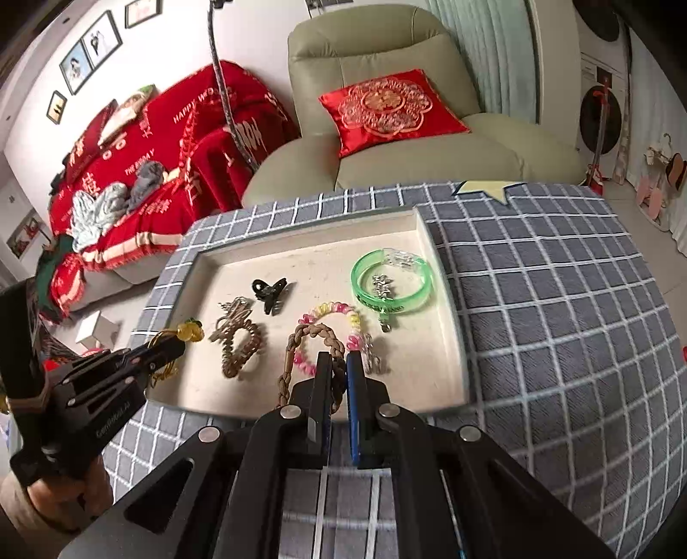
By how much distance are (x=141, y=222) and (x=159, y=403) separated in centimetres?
107.1

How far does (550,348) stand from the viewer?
17.0 centimetres

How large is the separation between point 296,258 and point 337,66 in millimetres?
1004

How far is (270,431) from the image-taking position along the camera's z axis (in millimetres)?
70

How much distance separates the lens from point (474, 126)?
2.108 feet

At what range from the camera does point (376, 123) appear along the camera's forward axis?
66.6 centimetres

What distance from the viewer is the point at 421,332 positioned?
0.709 ft

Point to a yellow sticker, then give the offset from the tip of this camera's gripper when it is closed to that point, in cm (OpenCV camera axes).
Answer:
[485,189], offset (21.3, -18.5, 18.5)

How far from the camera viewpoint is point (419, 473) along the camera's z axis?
0.05m

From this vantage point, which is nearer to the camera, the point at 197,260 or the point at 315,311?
the point at 315,311

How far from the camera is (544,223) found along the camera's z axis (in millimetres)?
251

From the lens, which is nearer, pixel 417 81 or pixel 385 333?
pixel 385 333

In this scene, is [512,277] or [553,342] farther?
[512,277]

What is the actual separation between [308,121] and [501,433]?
115.3cm

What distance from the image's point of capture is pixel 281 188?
1.929 ft

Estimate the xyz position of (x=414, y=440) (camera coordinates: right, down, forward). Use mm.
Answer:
(23, 42, 66)

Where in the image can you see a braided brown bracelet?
(309, 340)

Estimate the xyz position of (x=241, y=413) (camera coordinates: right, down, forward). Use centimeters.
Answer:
(-8.5, 10.6, 20.8)

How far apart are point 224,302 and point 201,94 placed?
1.40 meters
